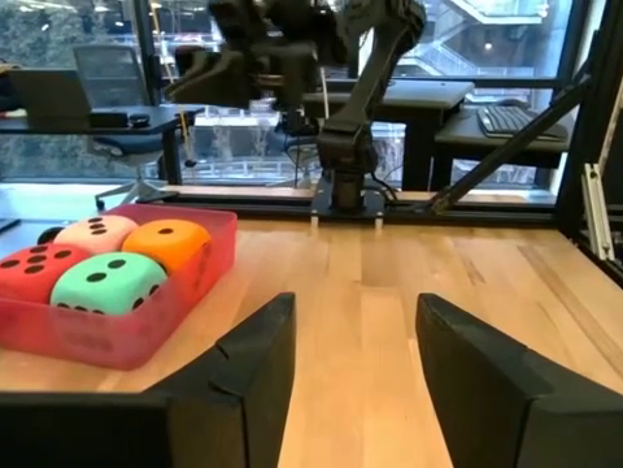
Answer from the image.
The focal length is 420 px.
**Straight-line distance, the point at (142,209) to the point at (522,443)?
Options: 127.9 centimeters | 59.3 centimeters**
59.3 centimeters

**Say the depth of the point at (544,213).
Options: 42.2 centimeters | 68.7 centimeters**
68.7 centimeters

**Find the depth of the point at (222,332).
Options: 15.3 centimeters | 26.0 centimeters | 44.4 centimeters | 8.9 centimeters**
44.4 centimeters

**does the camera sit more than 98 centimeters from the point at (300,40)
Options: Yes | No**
No

